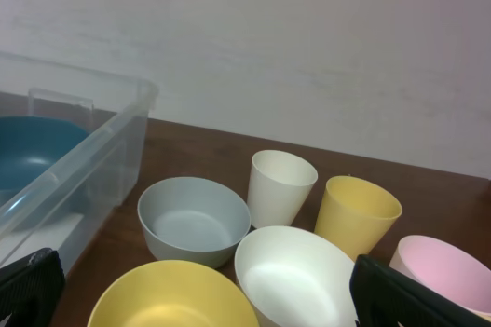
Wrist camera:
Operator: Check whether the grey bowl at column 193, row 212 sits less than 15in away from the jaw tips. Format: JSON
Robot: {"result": true}
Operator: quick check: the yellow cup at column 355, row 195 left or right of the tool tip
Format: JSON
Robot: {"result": "right"}
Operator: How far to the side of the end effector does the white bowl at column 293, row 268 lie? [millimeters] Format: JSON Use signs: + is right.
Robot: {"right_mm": 95}
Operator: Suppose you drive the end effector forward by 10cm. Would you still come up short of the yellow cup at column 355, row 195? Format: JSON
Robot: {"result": true}
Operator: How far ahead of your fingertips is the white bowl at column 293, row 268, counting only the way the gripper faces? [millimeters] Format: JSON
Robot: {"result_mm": 174}
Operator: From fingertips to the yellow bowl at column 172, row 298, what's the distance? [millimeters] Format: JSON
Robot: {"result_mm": 187}
